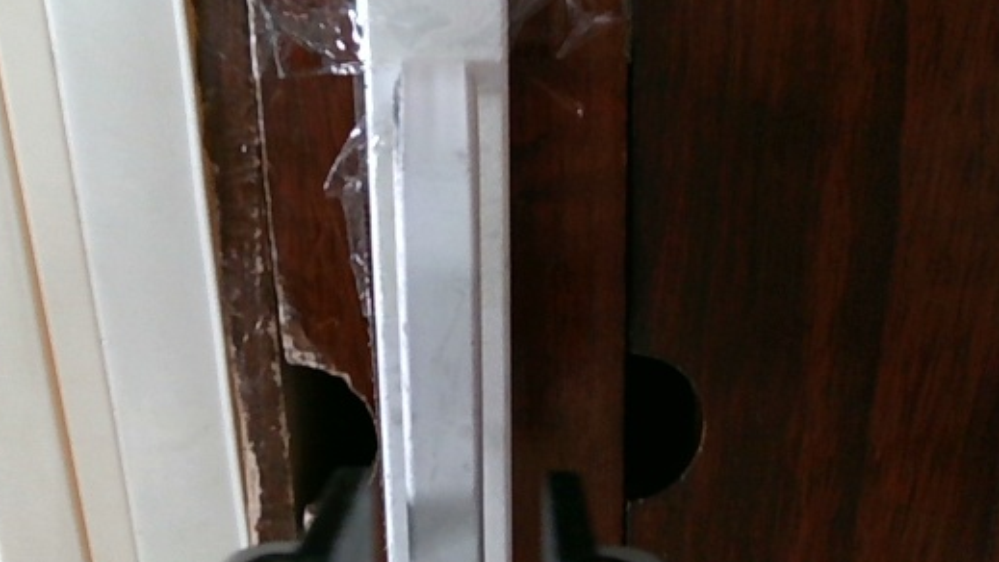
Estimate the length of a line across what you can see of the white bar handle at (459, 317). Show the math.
Actual span ≈ 2.6 cm
Opposite edges: (375, 318), (509, 317)
Span in pixels = √((509 − 375)² + (318 − 317)²) = 134 px
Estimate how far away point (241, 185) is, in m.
0.166
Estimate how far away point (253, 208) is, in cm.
16.8
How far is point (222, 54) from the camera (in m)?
0.160
